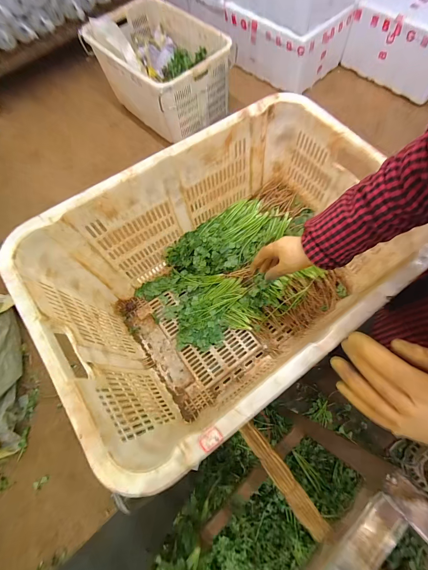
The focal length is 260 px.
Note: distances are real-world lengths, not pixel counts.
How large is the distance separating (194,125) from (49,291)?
55.73 inches

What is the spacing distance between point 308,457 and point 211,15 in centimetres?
279.6

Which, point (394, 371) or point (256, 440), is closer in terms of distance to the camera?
point (394, 371)

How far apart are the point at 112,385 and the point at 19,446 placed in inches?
33.79

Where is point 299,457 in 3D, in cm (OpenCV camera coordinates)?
(29.9, 58.9, 86.7)

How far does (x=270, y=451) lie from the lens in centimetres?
52.8

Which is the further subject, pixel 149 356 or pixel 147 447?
pixel 149 356

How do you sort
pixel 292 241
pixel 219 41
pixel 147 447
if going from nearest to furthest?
pixel 147 447, pixel 292 241, pixel 219 41

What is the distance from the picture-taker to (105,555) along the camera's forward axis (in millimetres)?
365

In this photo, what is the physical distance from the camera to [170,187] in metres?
0.596

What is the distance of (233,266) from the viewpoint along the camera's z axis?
71.5 centimetres

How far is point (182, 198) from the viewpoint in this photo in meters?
0.636

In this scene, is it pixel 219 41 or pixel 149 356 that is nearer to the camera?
pixel 149 356

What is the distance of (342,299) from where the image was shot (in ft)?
2.344

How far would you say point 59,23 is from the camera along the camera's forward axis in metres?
1.811

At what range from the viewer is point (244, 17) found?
168.6 centimetres

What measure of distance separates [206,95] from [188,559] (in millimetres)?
1825

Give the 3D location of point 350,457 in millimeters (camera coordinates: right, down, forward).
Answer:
(166, 207, 299)

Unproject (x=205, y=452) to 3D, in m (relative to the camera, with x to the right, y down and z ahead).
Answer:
(-0.008, 0.208, 0.325)

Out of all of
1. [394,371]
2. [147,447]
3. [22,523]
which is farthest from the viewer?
[22,523]

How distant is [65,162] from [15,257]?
142.7cm

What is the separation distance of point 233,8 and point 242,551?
273.5cm

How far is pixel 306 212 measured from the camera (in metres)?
0.731
